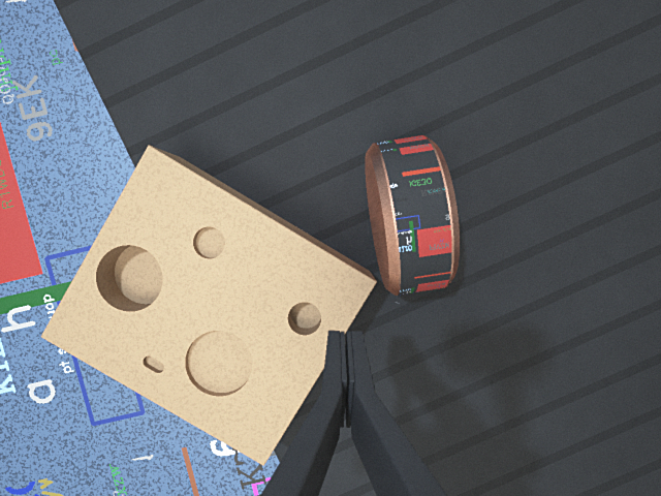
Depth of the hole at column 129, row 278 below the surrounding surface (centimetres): 2
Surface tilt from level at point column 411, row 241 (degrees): 14
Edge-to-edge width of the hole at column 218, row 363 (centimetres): 4
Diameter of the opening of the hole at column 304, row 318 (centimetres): 2
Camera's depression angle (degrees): 86
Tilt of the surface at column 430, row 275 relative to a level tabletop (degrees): 45
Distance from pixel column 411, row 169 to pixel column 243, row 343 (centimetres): 13
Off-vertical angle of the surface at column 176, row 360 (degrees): 90
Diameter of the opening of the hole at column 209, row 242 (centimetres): 2
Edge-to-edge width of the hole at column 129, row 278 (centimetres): 4
